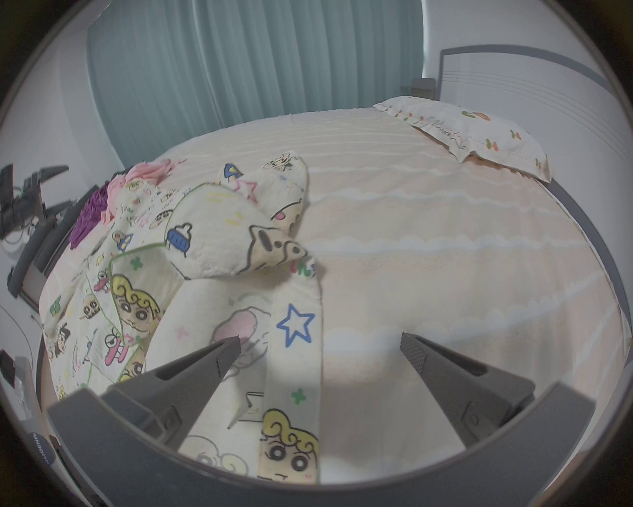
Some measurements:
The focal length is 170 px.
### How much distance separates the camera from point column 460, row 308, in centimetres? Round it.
Approx. 9 centimetres

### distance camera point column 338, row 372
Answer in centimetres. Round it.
Approx. 8 centimetres

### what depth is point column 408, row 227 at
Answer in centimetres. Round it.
Approx. 15 centimetres

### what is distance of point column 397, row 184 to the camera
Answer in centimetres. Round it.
Approx. 20 centimetres

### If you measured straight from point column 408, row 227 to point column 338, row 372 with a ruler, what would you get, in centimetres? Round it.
Approx. 13 centimetres

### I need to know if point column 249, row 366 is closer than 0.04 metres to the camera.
No

